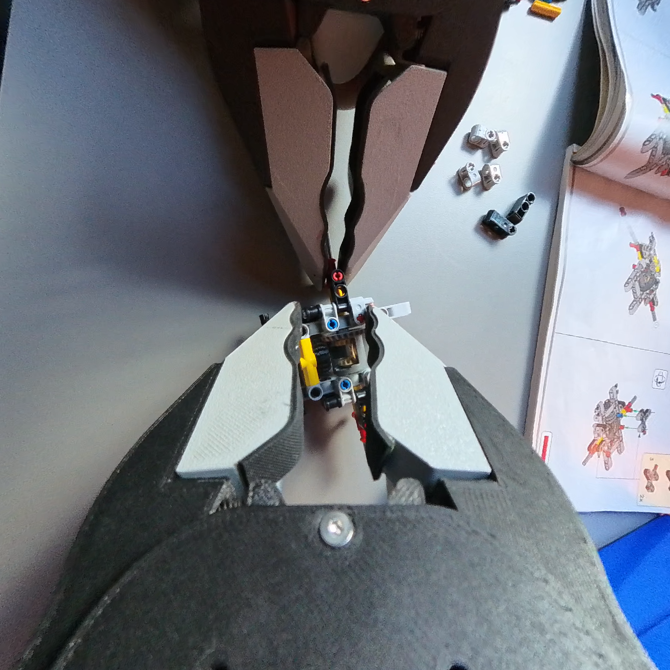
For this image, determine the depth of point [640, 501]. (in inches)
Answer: Maybe 9.2 inches.
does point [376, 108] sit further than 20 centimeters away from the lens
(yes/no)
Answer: no
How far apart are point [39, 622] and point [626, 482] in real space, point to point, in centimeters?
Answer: Roughly 39.5 centimeters.
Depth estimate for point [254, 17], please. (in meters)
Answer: Maybe 0.082 meters.
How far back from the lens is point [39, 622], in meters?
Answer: Close to 0.140 meters.
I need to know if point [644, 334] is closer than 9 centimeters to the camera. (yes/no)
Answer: no
